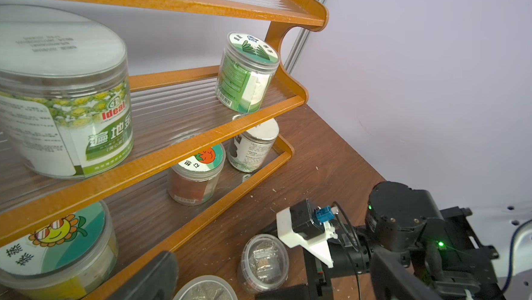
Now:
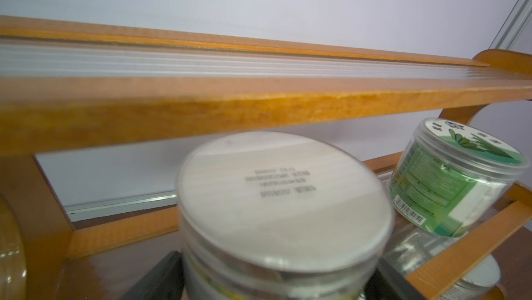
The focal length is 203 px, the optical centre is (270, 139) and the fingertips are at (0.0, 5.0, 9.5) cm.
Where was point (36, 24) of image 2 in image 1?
out of view
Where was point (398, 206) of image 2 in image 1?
[219, 96]
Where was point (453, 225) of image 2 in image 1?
[246, 104]
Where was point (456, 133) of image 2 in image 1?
[247, 43]
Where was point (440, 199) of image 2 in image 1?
[236, 87]
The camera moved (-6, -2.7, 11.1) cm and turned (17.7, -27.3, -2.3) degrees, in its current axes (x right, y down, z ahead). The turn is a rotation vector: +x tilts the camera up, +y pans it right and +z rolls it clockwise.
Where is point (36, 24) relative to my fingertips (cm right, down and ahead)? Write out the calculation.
Match in image 1: out of view, so can't triangulate
Depth by eye ≈ 9.0 cm
Right of the camera ≈ -10.3 cm
Down from the camera ≈ -4.8 cm
Offset = (right, down, depth) − fingertips = (-10.3, -4.8, 9.0) − (0.0, 5.0, 9.5) = (-10.3, -9.8, -0.5) cm
If I closed now, would that point be between the fingertips? no
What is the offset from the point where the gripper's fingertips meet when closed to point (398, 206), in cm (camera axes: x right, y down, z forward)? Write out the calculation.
Match in image 1: (219, 96)
Lens distortion: small
Without the rotation = (219, 96) rotated by (-17.7, 27.3, 2.3) degrees = (319, 161)
Parallax in x = 319 − 398 = -79 px
Pixels from centre = 319 − 270 = 49 px
Depth = (focal length × move right − pixels from centre × move ahead) ÷ parallax = (203 × (-6) − 49 × 11.1) ÷ (-79) = (-1218 − 543.9) ÷ (-79) = -1761.9 ÷ (-79) = 22.3 cm
Right of the camera ≈ 14.0 cm
Down from the camera ≈ 6.8 cm
Offset = (right, down, depth) − fingertips = (14.0, 6.8, 22.3) − (0.0, 5.0, 9.5) = (14.0, 1.8, 12.8) cm
If I closed now, would that point be between the fingertips? no
